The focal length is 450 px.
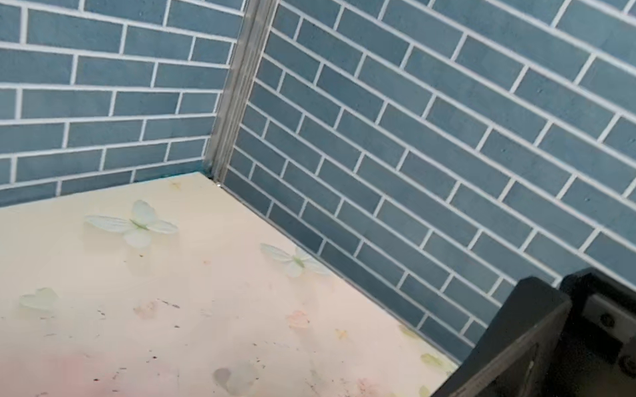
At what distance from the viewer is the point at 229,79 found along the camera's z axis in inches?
31.78

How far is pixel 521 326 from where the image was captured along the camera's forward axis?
0.513 ft

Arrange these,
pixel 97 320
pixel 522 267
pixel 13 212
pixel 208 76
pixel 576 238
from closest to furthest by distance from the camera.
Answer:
pixel 97 320, pixel 13 212, pixel 576 238, pixel 522 267, pixel 208 76

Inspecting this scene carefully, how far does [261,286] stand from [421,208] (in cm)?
27.5

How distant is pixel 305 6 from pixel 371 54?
13.4 cm

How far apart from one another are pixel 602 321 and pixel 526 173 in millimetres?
502

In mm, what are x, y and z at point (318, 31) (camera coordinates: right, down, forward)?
(1, -236, 746)

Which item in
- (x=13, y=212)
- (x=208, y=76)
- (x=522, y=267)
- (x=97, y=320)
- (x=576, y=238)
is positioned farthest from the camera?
(x=208, y=76)

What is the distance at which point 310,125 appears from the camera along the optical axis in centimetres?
77.7

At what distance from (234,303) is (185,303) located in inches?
2.46

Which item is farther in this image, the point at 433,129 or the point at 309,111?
the point at 309,111

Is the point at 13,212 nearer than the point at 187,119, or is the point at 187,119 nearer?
the point at 13,212

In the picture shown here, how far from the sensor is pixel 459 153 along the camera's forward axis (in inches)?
26.20

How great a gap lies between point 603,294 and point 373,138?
1.873 ft

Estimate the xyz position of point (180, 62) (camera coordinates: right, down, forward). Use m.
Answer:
(-0.204, -0.181, 0.701)

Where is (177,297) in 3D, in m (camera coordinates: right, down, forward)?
(-0.168, 0.114, 0.529)

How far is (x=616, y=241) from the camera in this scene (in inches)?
22.88

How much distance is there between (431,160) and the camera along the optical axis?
0.69 meters

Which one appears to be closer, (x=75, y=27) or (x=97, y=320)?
(x=97, y=320)

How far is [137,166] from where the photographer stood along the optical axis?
28.53 inches

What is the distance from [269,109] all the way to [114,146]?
0.26 metres

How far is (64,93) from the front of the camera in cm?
57.1

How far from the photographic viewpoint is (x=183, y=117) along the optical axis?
76.1cm
